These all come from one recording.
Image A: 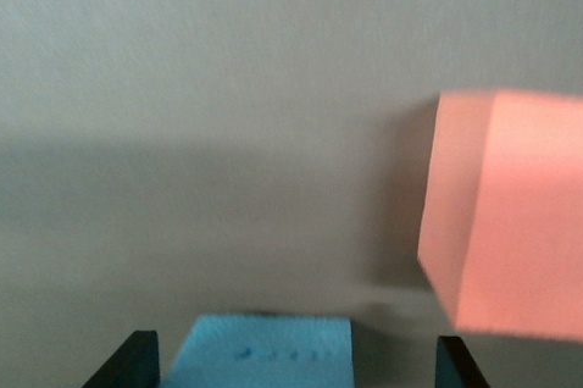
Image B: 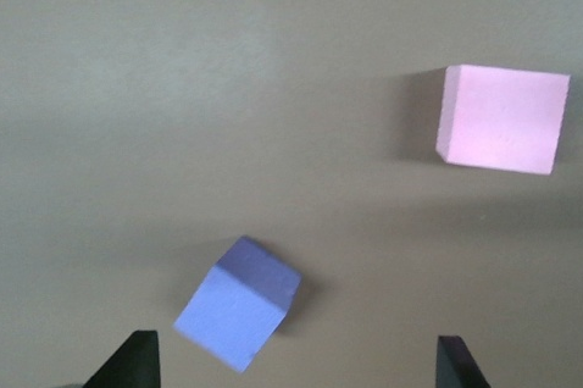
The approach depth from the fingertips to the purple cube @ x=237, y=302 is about 0.15 m.
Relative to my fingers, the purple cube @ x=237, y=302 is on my left.
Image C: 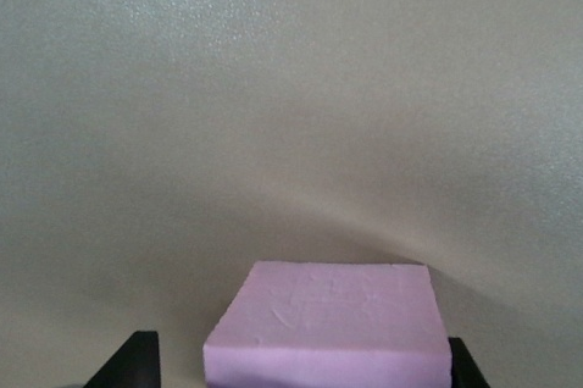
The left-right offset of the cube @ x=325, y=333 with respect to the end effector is 0.01 m to the right.
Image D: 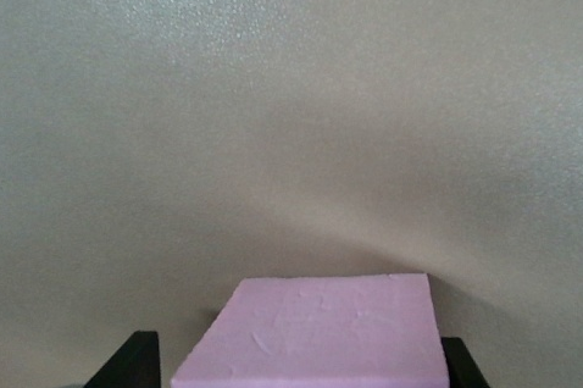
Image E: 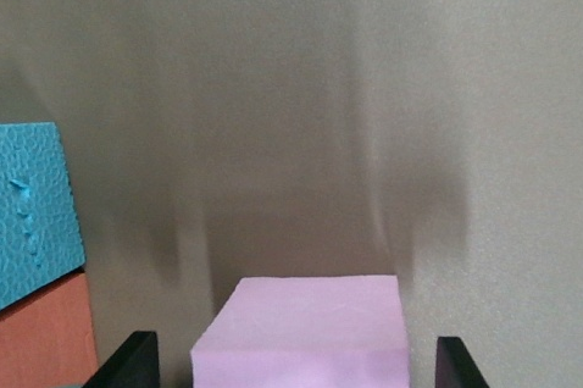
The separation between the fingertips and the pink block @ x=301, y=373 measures 0.04 m.
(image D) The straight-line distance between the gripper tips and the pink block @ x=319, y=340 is 0.05 m.
